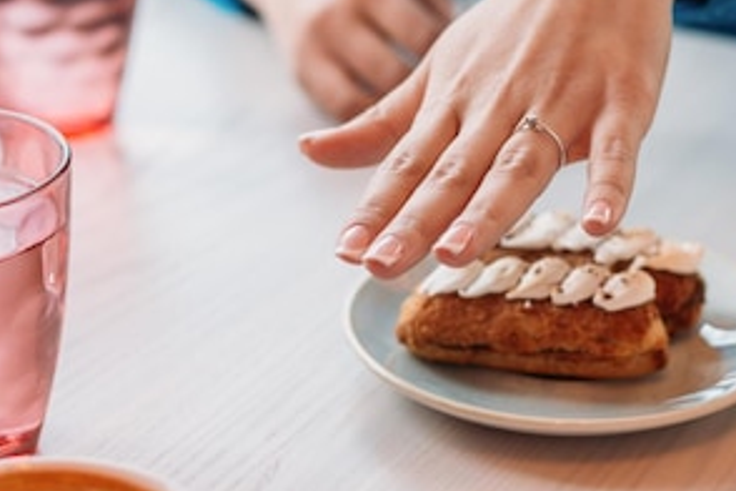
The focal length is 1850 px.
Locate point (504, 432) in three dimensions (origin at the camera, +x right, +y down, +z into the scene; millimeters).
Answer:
(58, 80, 793)

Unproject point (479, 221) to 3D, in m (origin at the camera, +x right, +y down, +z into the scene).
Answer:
(0.05, -0.01, 0.78)

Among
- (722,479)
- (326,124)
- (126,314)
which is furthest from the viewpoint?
(326,124)

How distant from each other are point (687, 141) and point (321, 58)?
0.75 ft

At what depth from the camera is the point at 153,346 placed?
0.87 m

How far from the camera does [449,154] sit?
2.68 feet

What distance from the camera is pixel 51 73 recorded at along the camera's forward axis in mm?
1077

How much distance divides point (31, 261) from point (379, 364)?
6.5 inches

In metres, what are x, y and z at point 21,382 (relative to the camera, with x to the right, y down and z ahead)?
(-0.14, 0.05, 0.74)

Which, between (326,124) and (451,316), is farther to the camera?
(326,124)

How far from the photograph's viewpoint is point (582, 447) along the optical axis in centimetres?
78

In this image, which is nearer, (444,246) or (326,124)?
(444,246)

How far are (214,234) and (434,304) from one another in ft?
0.67

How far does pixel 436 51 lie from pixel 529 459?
213mm

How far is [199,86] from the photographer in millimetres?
1175

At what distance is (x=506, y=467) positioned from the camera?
0.77m

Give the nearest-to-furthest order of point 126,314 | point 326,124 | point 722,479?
1. point 722,479
2. point 126,314
3. point 326,124

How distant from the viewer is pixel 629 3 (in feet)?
2.87

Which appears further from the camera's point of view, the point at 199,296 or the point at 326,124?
the point at 326,124

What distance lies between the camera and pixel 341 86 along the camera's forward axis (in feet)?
3.69

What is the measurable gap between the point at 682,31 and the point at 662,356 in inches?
20.7

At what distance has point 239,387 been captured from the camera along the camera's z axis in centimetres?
83

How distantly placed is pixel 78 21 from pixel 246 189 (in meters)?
0.14
